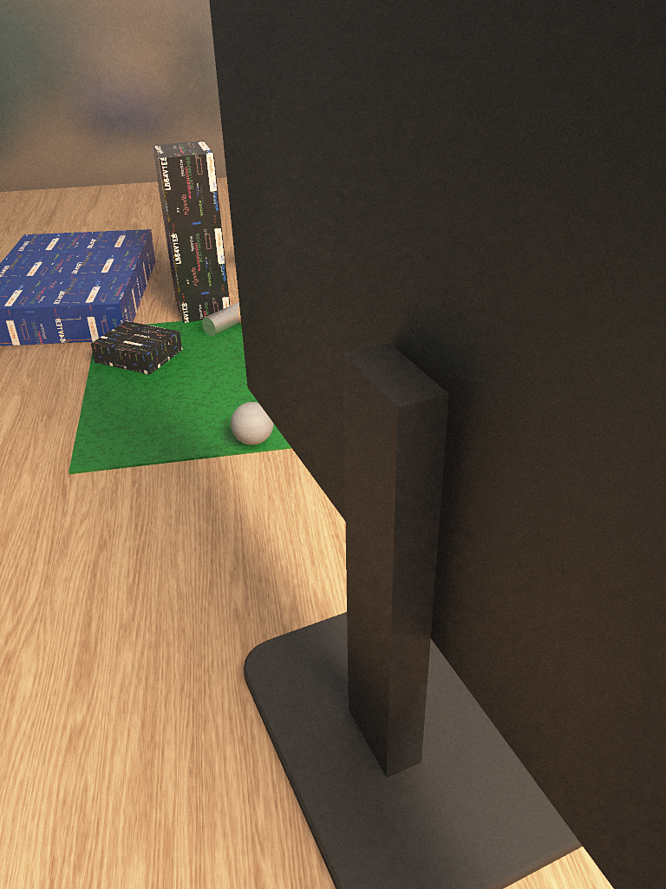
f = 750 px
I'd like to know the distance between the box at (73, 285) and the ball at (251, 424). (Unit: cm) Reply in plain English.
Looks like 42.6cm.
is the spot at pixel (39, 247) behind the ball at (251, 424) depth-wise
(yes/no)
yes
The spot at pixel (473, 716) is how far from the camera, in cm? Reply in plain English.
I'd say 50.3cm.
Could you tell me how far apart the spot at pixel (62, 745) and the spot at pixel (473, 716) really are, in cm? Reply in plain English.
The distance is about 27.5cm.
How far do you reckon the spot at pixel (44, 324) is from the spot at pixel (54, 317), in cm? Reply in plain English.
They're about 1.7cm apart.
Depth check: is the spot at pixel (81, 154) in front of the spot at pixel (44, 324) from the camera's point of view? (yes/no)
no
